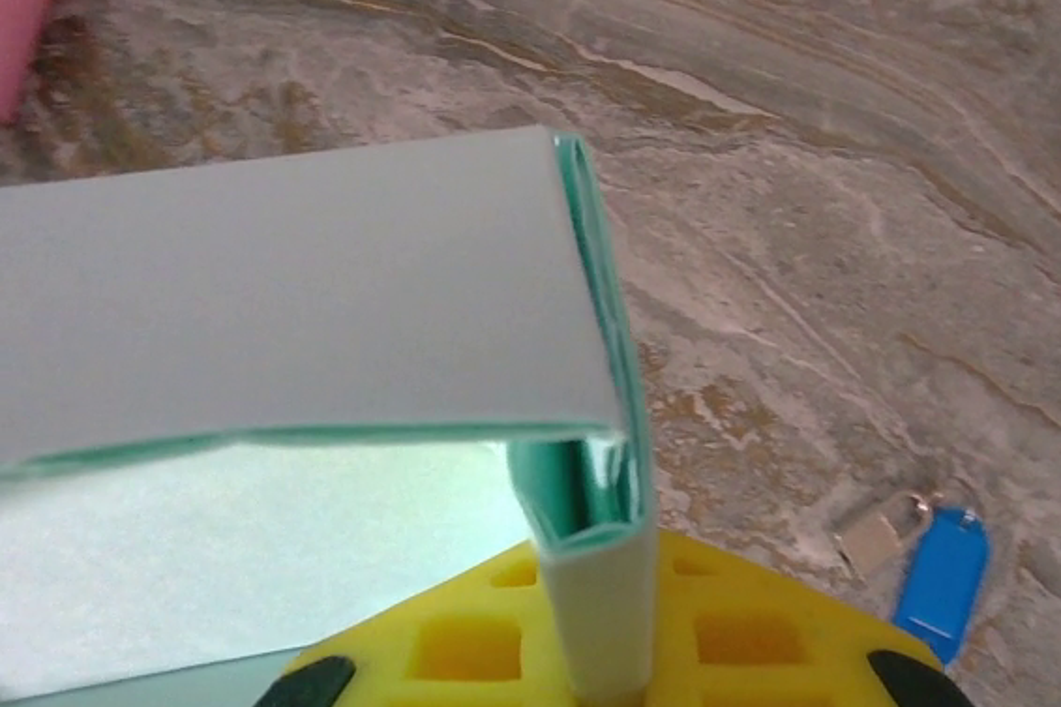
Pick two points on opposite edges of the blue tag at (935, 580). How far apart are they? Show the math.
Actual span ≈ 2.3 cm
Opposite edges: (910, 571), (977, 595)
Apparent span = √((977 - 910)² + (595 - 571)²) = 71 px
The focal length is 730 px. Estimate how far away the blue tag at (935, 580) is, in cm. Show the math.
Distance from the camera = focal length · actual span / apparent span = 730 · 2.3 / 71 = 23.6 cm
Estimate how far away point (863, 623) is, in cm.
6.8
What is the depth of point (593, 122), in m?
0.242
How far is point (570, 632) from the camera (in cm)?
5.7
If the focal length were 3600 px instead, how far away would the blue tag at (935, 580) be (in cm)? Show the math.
Distance from the camera = focal length · actual span / apparent span = 3600 · 2.3 / 71 = 116.6 cm
